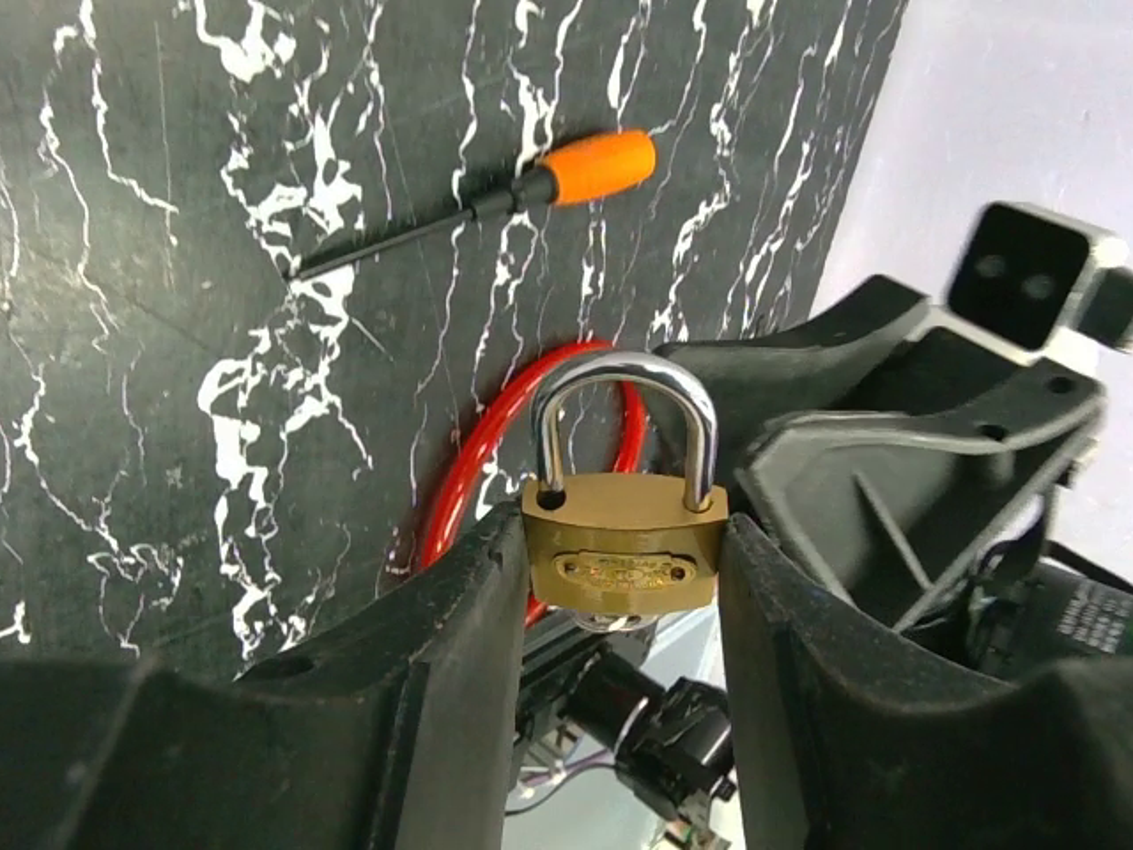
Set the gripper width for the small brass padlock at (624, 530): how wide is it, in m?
Probably around 0.03 m.
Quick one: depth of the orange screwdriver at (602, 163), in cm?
Somewhere near 35 cm.
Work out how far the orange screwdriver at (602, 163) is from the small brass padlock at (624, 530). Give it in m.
That's roughly 0.26 m.
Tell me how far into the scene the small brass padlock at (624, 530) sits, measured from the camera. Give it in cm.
The camera is 13 cm from the small brass padlock at (624, 530).
